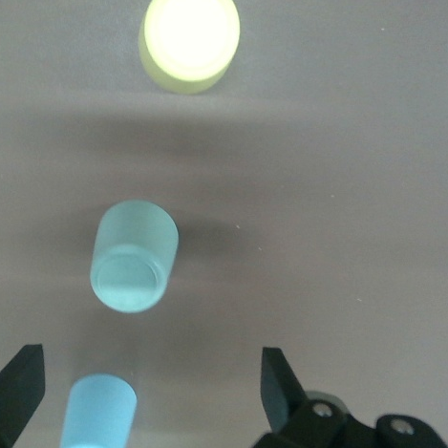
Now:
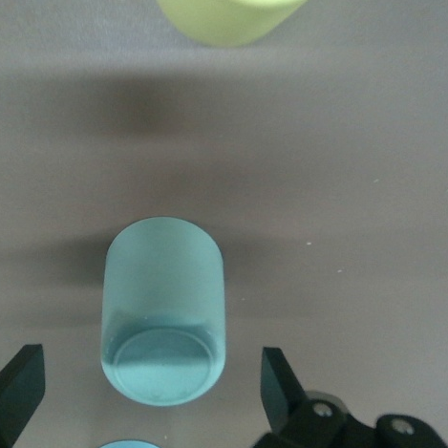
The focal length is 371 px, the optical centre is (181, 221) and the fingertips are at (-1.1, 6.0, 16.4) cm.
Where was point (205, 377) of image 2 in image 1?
[153, 294]
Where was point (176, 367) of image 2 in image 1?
[136, 284]
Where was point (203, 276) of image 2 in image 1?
[161, 236]
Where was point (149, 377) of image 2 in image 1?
[119, 290]
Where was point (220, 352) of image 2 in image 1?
[163, 278]
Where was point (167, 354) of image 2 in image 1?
[131, 275]
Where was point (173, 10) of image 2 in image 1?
[150, 72]
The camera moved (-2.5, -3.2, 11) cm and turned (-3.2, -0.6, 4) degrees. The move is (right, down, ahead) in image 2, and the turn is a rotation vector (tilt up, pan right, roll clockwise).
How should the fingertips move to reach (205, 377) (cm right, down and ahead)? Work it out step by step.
In image 1: (153, 294)
Lens distortion: small
With the camera's turn undone = (153, 294) rotated by (3.2, 0.6, -4) degrees = (162, 274)
Shift in y = 274 − 377 = -103 px
Pixels from centre = 274 − 221 = 53 px
Depth = (focal length × move down − pixels from centre × move ahead) ÷ shift = (371 × (-3.2) − 53 × 11) ÷ (-103) = (-1187.2 − 583) ÷ (-103) = -1770.2 ÷ (-103) = 17.2 cm
Right of the camera = (x − centre x) × depth ÷ focal length = (205 − 181) × 17.2 ÷ 371 = 1.1 cm
Down from the camera = (y − centre y) × depth ÷ focal length = (377 − 221) × 17.2 ÷ 371 = 7.2 cm
From the fingertips = (right, down, depth) − fingertips = (1.1, 7.2, 17.2) − (-1.1, 6.0, 16.4) = (2.2, 1.2, 0.8) cm
Would the fingertips close on that exact spot? maybe
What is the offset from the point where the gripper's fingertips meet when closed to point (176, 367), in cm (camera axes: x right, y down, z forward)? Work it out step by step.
In image 1: (136, 284)
Lens distortion: small
With the camera's turn undone = (136, 284) rotated by (3.2, 0.6, -4) degrees = (144, 266)
Shift in y = 266 − 367 = -101 px
Pixels from centre = 266 − 221 = 45 px
Depth = (focal length × move down − pixels from centre × move ahead) ÷ shift = (371 × (-3.2) − 45 × 11) ÷ (-101) = (-1187.2 − 495) ÷ (-101) = -1682.2 ÷ (-101) = 16.7 cm
Right of the camera = (x − centre x) × depth ÷ focal length = (176 − 181) × 16.7 ÷ 371 = -0.2 cm
Down from the camera = (y − centre y) × depth ÷ focal length = (367 − 221) × 16.7 ÷ 371 = 6.6 cm
From the fingertips = (right, down, depth) − fingertips = (-0.2, 6.6, 16.7) − (-1.1, 6.0, 16.4) = (0.9, 0.6, 0.3) cm
Would the fingertips close on that exact spot? yes
